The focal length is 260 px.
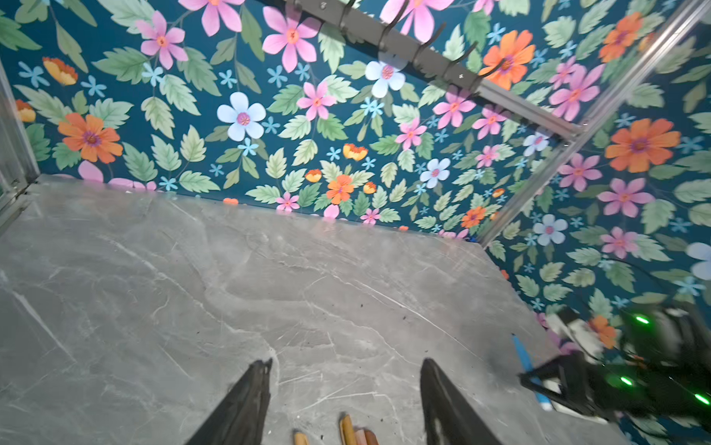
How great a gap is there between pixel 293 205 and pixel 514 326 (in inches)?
25.08

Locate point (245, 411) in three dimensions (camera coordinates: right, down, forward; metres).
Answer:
(-0.030, 0.048, 0.067)

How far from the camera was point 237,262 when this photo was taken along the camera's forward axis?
47.4 centimetres

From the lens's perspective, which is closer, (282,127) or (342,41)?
(342,41)

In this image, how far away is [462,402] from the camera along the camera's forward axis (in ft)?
0.23

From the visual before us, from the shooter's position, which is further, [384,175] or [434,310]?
[384,175]

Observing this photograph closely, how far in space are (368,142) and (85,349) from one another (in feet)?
1.88

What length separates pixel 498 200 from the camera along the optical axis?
2.857 feet

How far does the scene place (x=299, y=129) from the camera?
54.8 centimetres

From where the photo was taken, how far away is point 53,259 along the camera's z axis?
0.35 meters

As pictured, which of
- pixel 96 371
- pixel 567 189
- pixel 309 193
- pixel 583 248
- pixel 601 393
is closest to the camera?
pixel 96 371

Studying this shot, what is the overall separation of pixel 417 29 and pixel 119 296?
636mm

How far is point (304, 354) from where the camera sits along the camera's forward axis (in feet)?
1.33

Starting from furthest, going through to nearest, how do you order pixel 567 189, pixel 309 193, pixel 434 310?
1. pixel 567 189
2. pixel 309 193
3. pixel 434 310

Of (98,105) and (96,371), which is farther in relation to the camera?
(98,105)

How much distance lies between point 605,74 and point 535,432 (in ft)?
2.53

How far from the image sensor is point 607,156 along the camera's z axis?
0.70m

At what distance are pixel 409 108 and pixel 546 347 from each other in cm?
65.1

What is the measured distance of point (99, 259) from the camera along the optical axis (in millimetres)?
380

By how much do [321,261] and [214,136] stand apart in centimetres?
32.2

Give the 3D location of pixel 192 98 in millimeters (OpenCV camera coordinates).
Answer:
(-294, -208, 457)

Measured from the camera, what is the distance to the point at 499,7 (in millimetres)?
500

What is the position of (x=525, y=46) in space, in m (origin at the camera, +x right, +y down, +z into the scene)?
(0.355, -0.345, 0.562)
